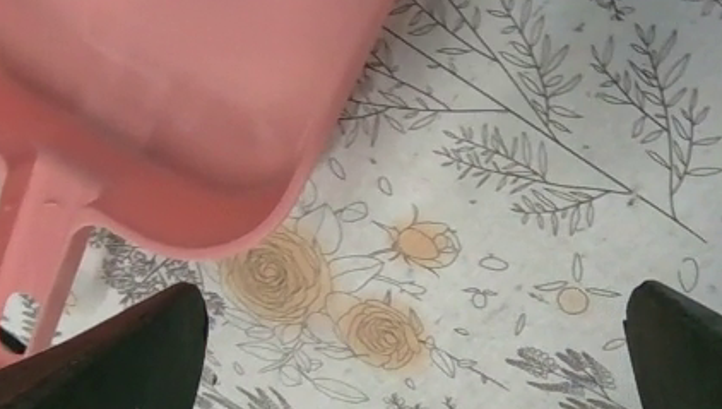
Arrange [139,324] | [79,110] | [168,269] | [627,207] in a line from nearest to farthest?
[139,324], [627,207], [79,110], [168,269]

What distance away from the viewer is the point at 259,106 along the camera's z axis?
0.728ft

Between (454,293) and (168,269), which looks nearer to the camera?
(454,293)

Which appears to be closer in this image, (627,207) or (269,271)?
(627,207)

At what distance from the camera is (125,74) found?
234 millimetres

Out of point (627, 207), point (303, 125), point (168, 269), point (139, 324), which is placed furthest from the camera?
point (168, 269)

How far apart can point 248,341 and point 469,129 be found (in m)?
0.116

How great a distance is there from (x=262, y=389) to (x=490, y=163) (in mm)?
127

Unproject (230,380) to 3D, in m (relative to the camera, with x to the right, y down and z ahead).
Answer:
(-0.048, 0.065, 0.278)

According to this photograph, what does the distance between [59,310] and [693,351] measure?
203 millimetres

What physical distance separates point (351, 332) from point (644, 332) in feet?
0.422

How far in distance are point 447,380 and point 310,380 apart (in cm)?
5.1

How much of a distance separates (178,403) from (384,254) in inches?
4.18

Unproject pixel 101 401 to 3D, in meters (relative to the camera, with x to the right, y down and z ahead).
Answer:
(-0.036, 0.027, 0.105)

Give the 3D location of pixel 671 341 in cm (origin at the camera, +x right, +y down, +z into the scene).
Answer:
(5.2, 2.3, 12.0)

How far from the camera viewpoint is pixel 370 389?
0.257 metres

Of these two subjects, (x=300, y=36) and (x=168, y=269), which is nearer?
(x=300, y=36)

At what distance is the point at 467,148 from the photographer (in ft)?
0.679

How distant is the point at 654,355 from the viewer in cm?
12.8

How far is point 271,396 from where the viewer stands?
0.275 metres

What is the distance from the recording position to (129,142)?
0.789 feet

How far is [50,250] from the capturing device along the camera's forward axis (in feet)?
0.777

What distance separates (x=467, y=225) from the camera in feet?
0.712
